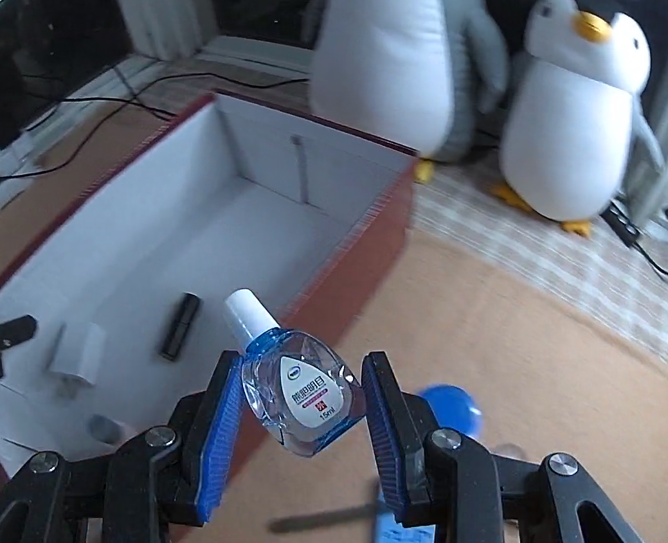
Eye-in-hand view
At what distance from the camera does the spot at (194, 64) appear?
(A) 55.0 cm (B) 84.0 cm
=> A
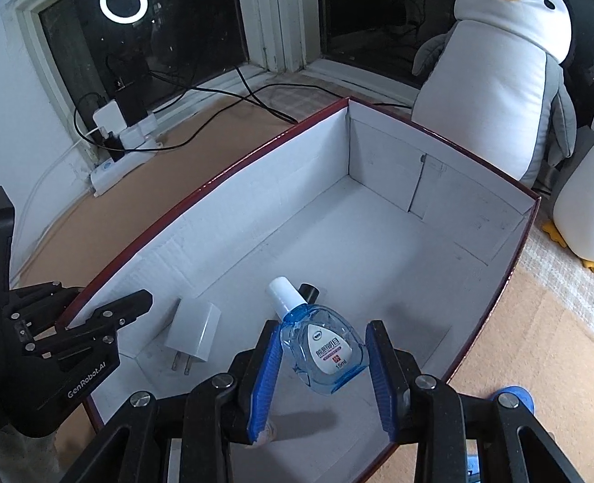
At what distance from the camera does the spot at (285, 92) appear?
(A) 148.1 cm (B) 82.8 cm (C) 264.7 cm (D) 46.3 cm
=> D
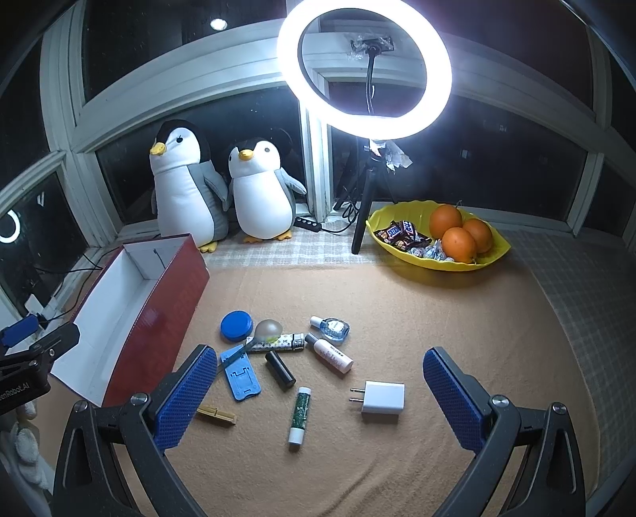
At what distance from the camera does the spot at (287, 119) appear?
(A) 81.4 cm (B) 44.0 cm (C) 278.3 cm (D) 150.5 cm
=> B
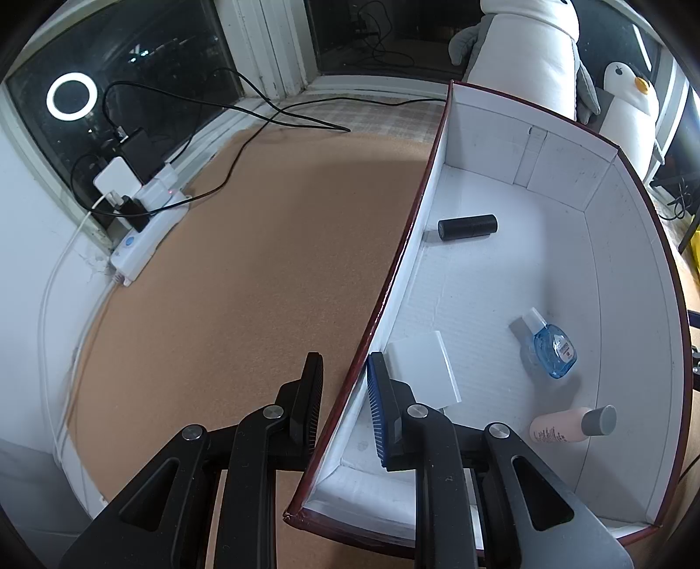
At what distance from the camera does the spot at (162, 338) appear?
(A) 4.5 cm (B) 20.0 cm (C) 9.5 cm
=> B
